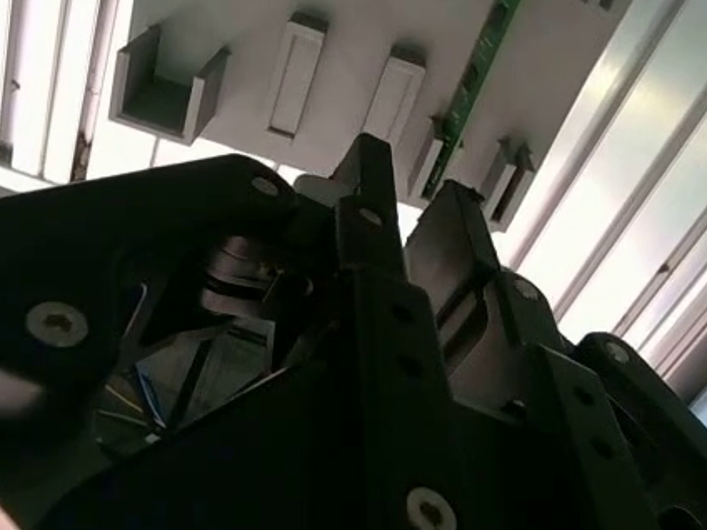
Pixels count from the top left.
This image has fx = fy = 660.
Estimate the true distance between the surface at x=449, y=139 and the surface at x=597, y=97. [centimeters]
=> 7.7
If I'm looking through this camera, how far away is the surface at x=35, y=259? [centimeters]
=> 8.0
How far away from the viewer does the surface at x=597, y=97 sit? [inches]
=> 12.2
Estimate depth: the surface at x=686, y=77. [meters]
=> 0.301
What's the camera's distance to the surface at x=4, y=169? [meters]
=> 0.357
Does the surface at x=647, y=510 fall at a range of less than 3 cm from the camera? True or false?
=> false
